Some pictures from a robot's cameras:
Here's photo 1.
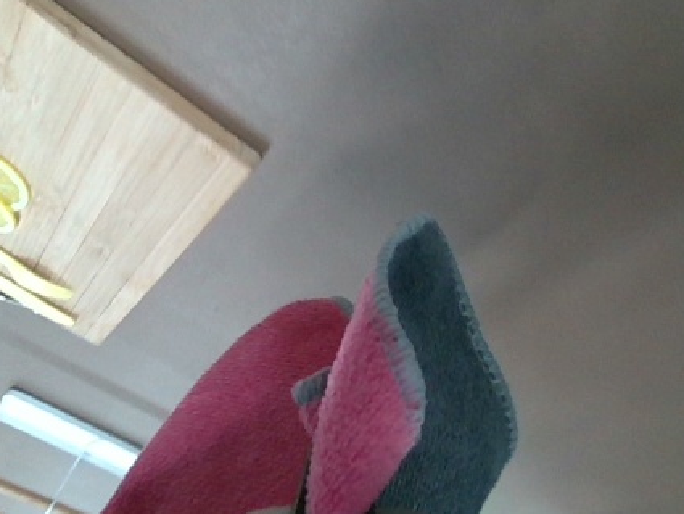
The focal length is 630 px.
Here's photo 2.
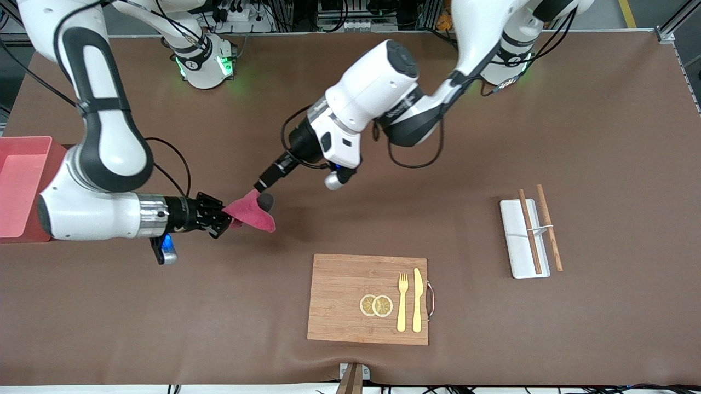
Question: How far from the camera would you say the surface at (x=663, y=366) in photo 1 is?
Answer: 45.5 centimeters

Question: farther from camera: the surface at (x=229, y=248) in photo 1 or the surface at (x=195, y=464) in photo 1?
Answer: The surface at (x=229, y=248) in photo 1

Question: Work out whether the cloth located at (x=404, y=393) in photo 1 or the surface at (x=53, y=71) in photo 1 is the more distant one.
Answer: The surface at (x=53, y=71) in photo 1

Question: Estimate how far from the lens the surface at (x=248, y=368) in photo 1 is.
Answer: 21.2 centimeters

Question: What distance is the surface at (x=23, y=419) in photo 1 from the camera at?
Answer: 82.0 centimeters

